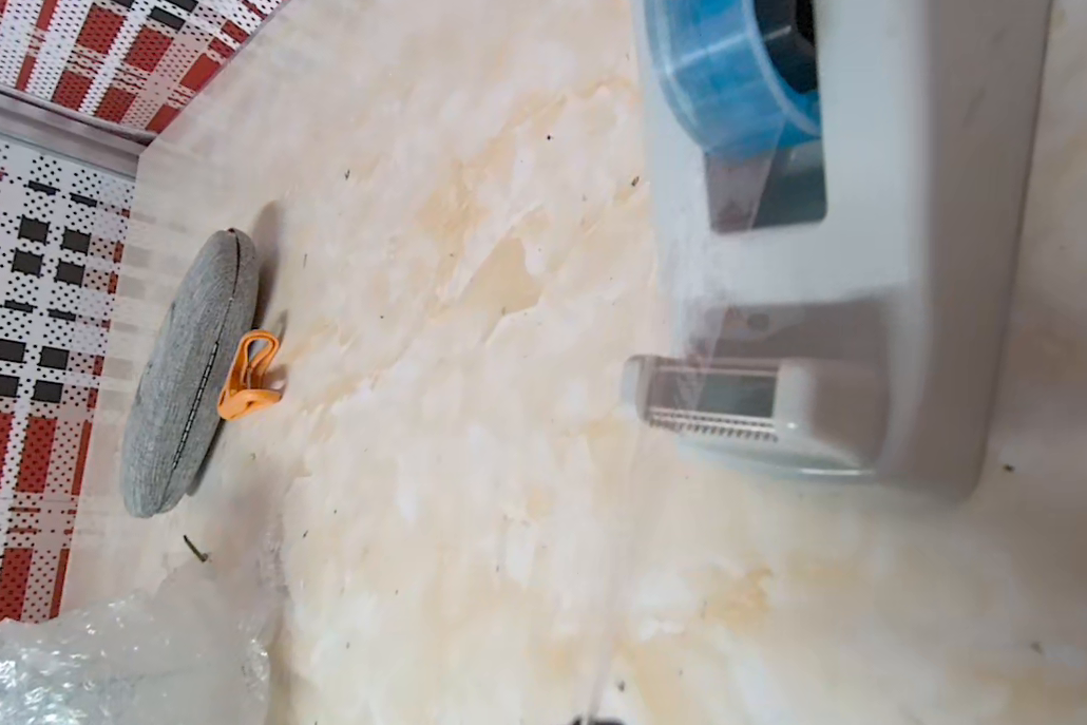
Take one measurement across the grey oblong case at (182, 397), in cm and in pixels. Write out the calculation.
Physical size ≈ 15.8 cm
Edge pixels: (140, 516), (242, 232)
Apparent size = sqrt((242 - 140)^2 + (516 - 232)^2) = 302 px
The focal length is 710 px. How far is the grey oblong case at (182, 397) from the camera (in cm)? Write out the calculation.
Distance from the camera = focal length * physical size / apparent size = 710 * 15.8 / 302 = 37.1 cm
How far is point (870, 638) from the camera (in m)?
0.131
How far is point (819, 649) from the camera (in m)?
0.137
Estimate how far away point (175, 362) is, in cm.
36.3
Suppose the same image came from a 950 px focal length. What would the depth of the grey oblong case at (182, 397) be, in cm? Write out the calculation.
Distance from the camera = focal length * physical size / apparent size = 950 * 15.8 / 302 = 49.7 cm
